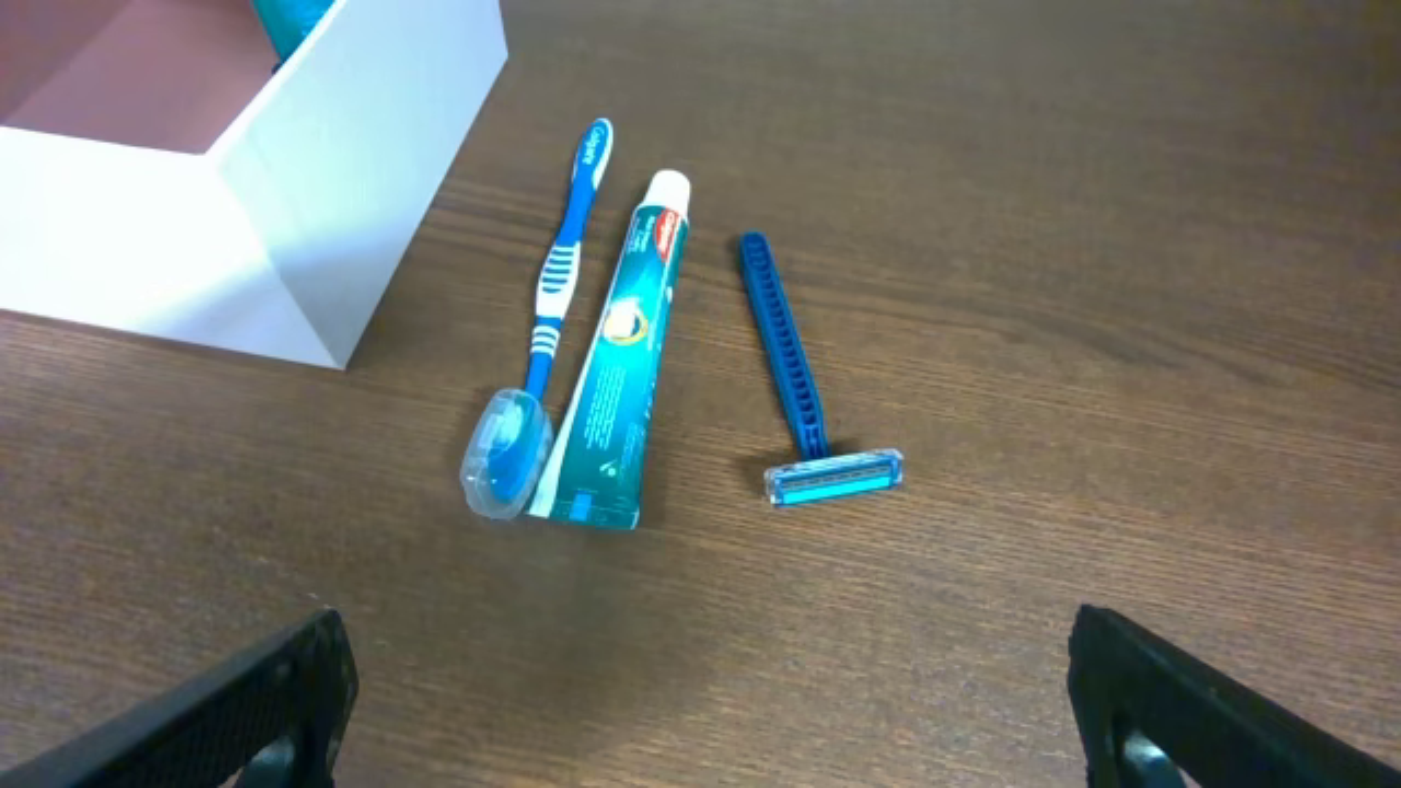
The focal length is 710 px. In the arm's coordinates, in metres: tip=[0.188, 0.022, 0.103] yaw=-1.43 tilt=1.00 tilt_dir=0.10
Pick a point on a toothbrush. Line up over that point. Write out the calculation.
Toothbrush: at (513, 436)
Spot straight below the gripper: (668, 749)
Offset right in the image ≈ -0.050 m
Offset up in the image ≈ 0.083 m
Image right, in the arm's axes = (cos(yaw), sin(yaw)) = (cos(-1.43), sin(-1.43)) = (0.140, -0.990)
Image up, in the arm's axes = (-sin(yaw), cos(yaw)) = (0.990, 0.140)
Move = offset right * image right + offset up * image up = -0.050 * (0.140, -0.990) + 0.083 * (0.990, 0.140) = (0.075, 0.061) m
Target = tip + move = (0.188, 0.022) + (0.075, 0.061) = (0.263, 0.083) m
Length of the move = sqrt(0.075^2 + 0.061^2) = 0.097 m
Already lined up (within 0.02 m)? 0.097 >= 0.02, so no
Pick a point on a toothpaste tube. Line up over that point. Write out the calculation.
Toothpaste tube: at (592, 482)
Spot straight below the gripper: (668, 749)
Offset right in the image ≈ -0.026 m
Offset up in the image ≈ 0.073 m
Image right, in the arm's axes = (cos(yaw), sin(yaw)) = (cos(-1.43), sin(-1.43)) = (0.140, -0.990)
Image up, in the arm's axes = (-sin(yaw), cos(yaw)) = (0.990, 0.140)
Move = offset right * image right + offset up * image up = -0.026 * (0.140, -0.990) + 0.073 * (0.990, 0.140) = (0.069, 0.036) m
Target = tip + move = (0.188, 0.022) + (0.069, 0.036) = (0.257, 0.058) m
Length of the move = sqrt(0.069^2 + 0.036^2) = 0.078 m
Already lined up (within 0.02 m)? 0.078 >= 0.02, so no
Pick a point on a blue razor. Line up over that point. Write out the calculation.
Blue razor: at (828, 478)
Spot straight below the gripper: (668, 749)
Offset right in the image ≈ 0.047 m
Offset up in the image ≈ 0.074 m
Image right, in the arm's axes = (cos(yaw), sin(yaw)) = (cos(-1.43), sin(-1.43)) = (0.140, -0.990)
Image up, in the arm's axes = (-sin(yaw), cos(yaw)) = (0.990, 0.140)
Move = offset right * image right + offset up * image up = 0.047 * (0.140, -0.990) + 0.074 * (0.990, 0.140) = (0.080, -0.036) m
Target = tip + move = (0.188, 0.022) + (0.080, -0.036) = (0.268, -0.014) m
Length of the move = sqrt(0.080^2 + (-0.036)^2) = 0.088 m
Already lined up (within 0.02 m)? 0.088 >= 0.02, so no
